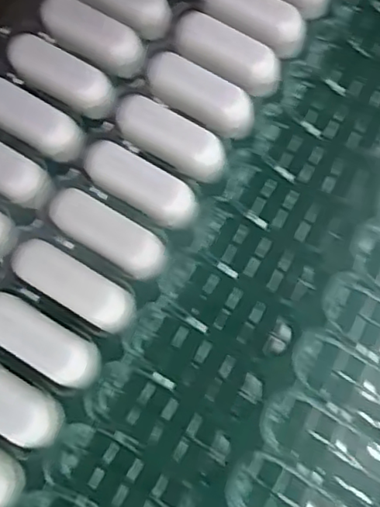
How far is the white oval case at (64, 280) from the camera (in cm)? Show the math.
Edge pixels: (16, 249), (130, 321)
Physical size ≈ 6.9 cm
Apparent size = √((130 - 16)² + (321 - 249)²) = 135 px
Focal length ≈ 600 px
Distance from the camera = focal length · physical size / apparent size = 600 · 6.9 / 135 = 30.7 cm
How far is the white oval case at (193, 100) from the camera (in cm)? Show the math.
Edge pixels: (148, 64), (252, 124)
Physical size ≈ 6.9 cm
Apparent size = √((252 - 148)² + (124 - 64)²) = 120 px
Distance from the camera = focal length · physical size / apparent size = 600 · 6.9 / 120 = 34.5 cm
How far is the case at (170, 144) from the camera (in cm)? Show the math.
Edge pixels: (117, 109), (224, 168)
Physical size ≈ 6.7 cm
Apparent size = √((224 - 117)² + (168 - 109)²) = 122 px
Distance from the camera = focal length · physical size / apparent size = 600 · 6.7 / 122 = 33.0 cm
